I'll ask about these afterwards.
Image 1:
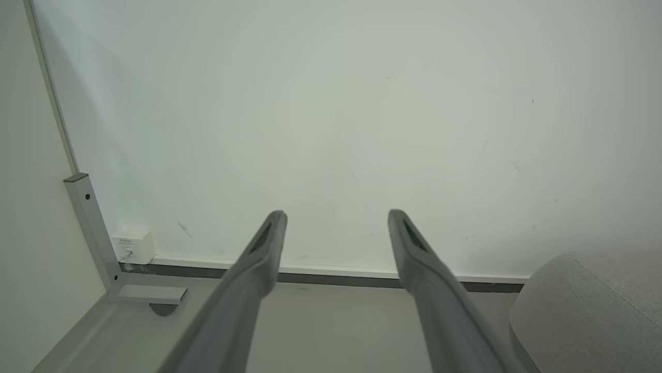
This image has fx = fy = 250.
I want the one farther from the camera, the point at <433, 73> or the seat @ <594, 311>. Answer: The point at <433, 73>.
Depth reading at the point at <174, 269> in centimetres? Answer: 75.4 centimetres.
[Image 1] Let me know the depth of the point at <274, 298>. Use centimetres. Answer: 73.9 centimetres.
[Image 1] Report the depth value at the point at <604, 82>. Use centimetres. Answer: 55.9 centimetres.
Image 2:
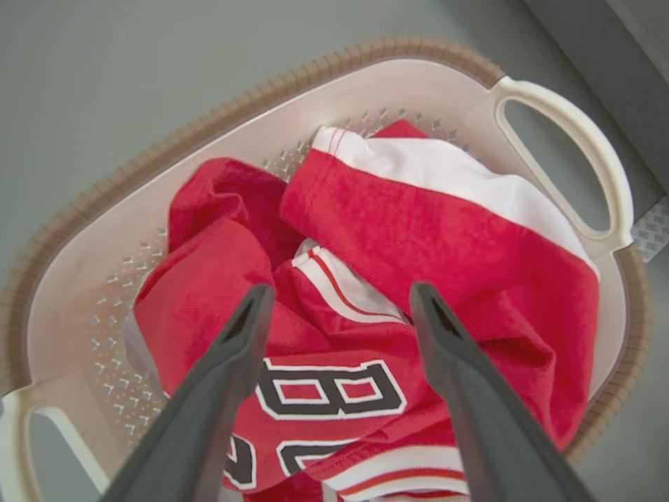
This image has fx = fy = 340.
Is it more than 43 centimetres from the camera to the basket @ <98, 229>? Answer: Nope.
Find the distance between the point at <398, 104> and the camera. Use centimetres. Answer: 22.9 centimetres.
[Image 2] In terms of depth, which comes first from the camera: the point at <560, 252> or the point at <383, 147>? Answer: The point at <560, 252>.
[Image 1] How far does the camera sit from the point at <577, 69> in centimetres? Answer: 54.9 centimetres.
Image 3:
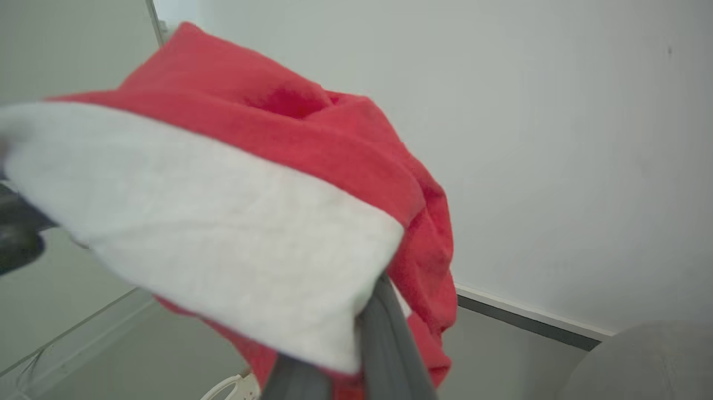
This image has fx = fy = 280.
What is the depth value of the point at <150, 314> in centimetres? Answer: 75.2 centimetres.
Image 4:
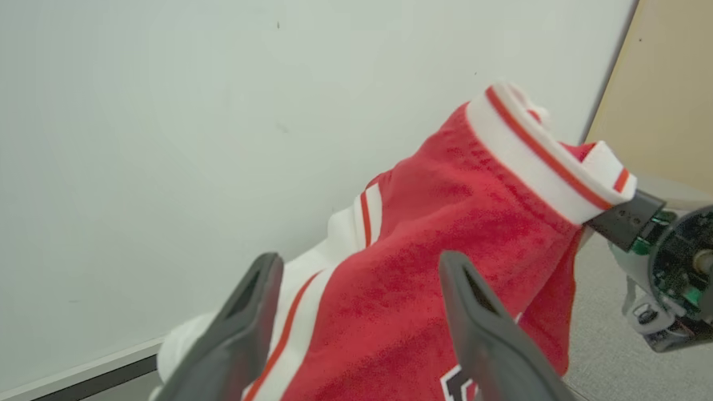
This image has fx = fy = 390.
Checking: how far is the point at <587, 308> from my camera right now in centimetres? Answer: 46.3 centimetres.
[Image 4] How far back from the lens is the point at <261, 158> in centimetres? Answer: 68.5 centimetres.
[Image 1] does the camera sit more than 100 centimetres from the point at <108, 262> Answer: Nope.
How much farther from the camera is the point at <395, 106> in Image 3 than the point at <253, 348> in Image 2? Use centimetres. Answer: 49.6 centimetres.
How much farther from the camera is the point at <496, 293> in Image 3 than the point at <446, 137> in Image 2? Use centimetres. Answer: 42.5 centimetres.
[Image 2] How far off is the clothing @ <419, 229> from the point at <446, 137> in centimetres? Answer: 8.3 centimetres.
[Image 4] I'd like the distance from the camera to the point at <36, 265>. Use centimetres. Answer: 50.4 centimetres.
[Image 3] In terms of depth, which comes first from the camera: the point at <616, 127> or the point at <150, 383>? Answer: The point at <616, 127>.
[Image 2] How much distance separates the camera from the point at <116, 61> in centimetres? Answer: 33.0 centimetres.
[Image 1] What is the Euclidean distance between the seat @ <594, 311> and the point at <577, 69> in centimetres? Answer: 52.2 centimetres.
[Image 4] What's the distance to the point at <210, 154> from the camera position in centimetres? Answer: 62.1 centimetres.
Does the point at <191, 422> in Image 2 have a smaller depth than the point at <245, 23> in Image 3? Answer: Yep.
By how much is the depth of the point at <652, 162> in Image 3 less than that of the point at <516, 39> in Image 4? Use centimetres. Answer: 68.5 centimetres.
